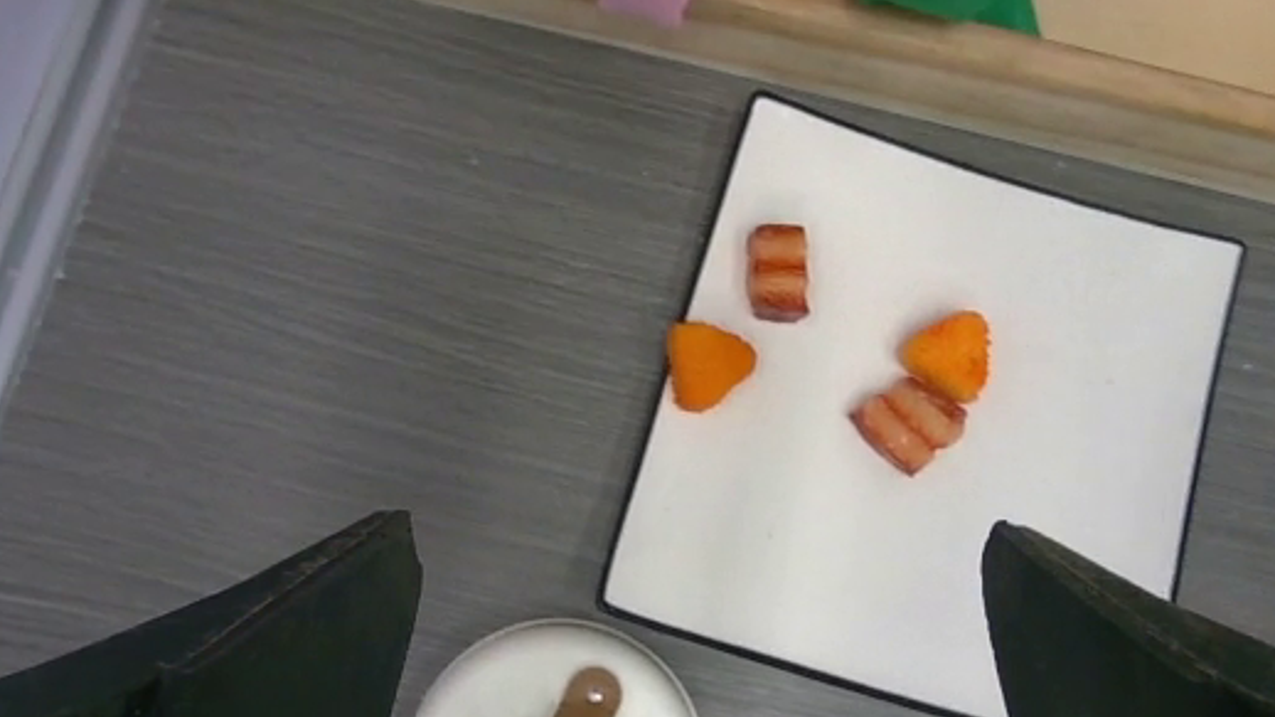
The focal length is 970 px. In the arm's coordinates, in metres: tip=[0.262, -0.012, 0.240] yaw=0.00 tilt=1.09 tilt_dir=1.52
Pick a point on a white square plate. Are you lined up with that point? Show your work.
White square plate: at (909, 572)
Going straight down, the gripper lands at: (651, 592)
Offset right in the image: about 0.098 m
Offset up in the image: about 0.009 m
Image right, in the arm's axes = (cos(yaw), sin(yaw)) = (cos(0.00), sin(0.00)) = (1.000, 0.000)
Image up, in the arm's axes = (-sin(yaw), cos(yaw)) = (0.000, 1.000)
Move = offset right * image right + offset up * image up = 0.098 * (1.000, 0.000) + 0.009 * (0.000, 1.000) = (0.098, 0.009) m
Goal = tip + move = (0.262, -0.012) + (0.098, 0.009) = (0.360, -0.003) m
Length of the move = sqrt(0.098^2 + 0.009^2) = 0.098 m
Lined up (within 0.02 m)? 0.098 >= 0.02, so no
